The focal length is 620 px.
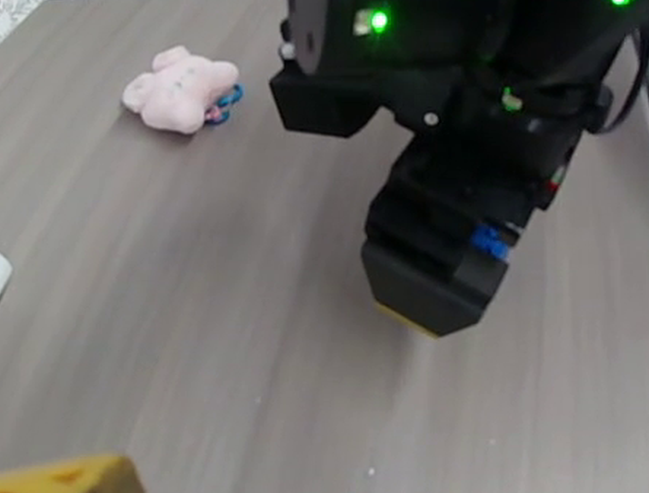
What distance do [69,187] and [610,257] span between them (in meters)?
0.391

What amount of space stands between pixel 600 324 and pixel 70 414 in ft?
1.019

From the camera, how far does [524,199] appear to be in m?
0.238

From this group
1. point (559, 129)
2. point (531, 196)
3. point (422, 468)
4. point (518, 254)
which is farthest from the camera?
point (518, 254)

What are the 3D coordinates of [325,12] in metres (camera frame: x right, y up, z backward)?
(0.000, 0.060, -0.149)

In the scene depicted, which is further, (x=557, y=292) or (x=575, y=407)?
(x=557, y=292)

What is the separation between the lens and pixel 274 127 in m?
0.457

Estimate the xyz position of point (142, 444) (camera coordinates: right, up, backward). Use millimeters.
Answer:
(-101, -107, -306)

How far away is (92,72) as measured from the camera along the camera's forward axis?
54.3 cm

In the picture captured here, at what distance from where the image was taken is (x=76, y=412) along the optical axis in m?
0.320

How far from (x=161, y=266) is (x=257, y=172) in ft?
0.323

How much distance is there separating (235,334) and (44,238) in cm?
17.5

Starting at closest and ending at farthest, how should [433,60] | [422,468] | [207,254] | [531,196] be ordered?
[433,60]
[531,196]
[422,468]
[207,254]

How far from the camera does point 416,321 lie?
27.6 centimetres

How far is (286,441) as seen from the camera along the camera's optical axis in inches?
11.88

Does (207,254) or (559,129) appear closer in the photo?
(559,129)

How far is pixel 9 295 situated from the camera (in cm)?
37.8

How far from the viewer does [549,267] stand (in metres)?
0.351

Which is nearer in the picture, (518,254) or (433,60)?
(433,60)

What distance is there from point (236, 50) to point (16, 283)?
11.36 inches

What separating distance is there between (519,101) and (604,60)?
0.114 ft

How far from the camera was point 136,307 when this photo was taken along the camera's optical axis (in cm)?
36.3

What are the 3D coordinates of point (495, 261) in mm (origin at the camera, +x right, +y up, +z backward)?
(71, -7, -249)
